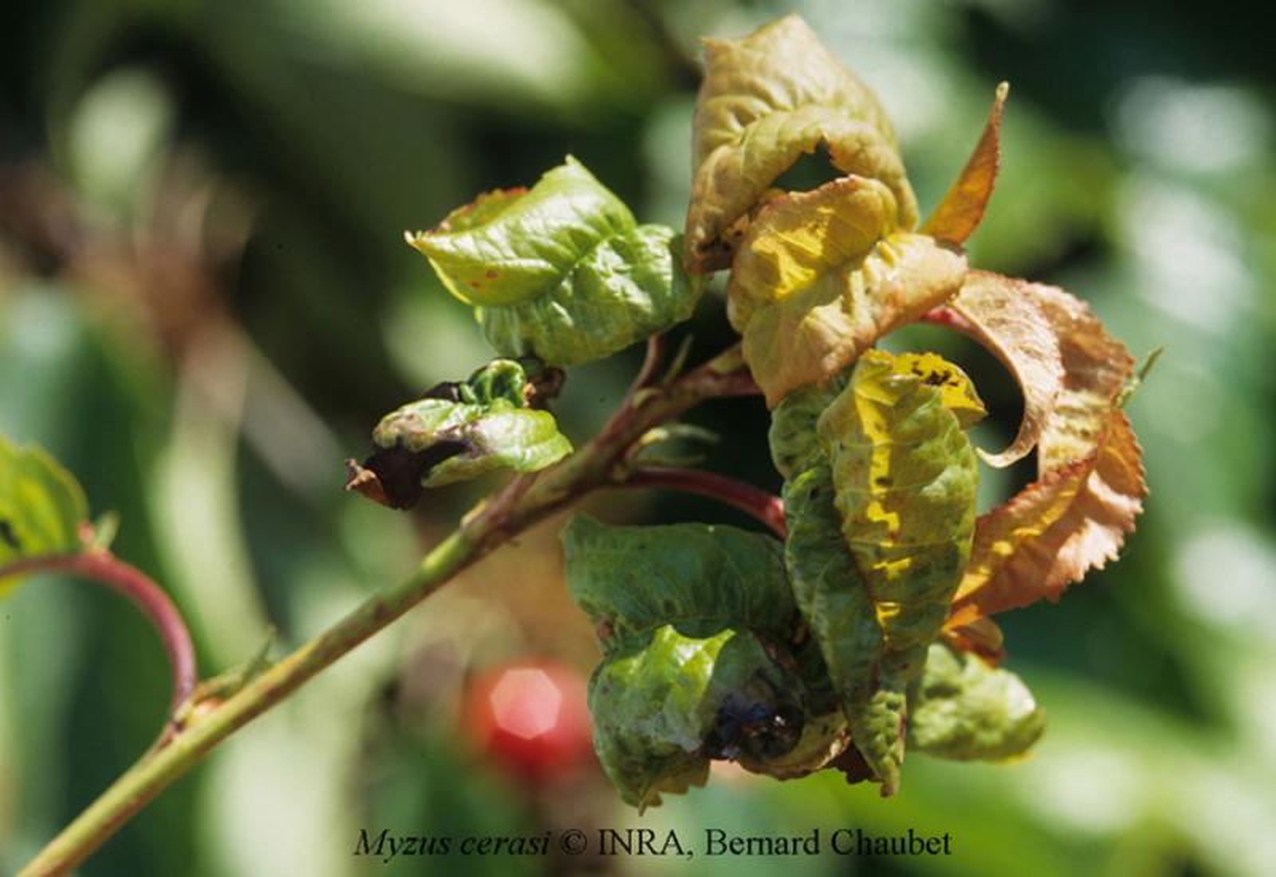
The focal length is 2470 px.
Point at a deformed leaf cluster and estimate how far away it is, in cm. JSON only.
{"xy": [836, 437], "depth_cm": 31.9}
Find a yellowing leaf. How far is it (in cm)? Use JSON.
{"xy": [901, 526], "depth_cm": 31.8}
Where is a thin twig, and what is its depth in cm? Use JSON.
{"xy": [713, 491], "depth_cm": 36.2}
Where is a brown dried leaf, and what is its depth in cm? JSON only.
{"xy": [1067, 475], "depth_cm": 33.5}
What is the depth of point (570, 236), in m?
0.34
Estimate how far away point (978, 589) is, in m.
0.34
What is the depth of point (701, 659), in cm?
33.1
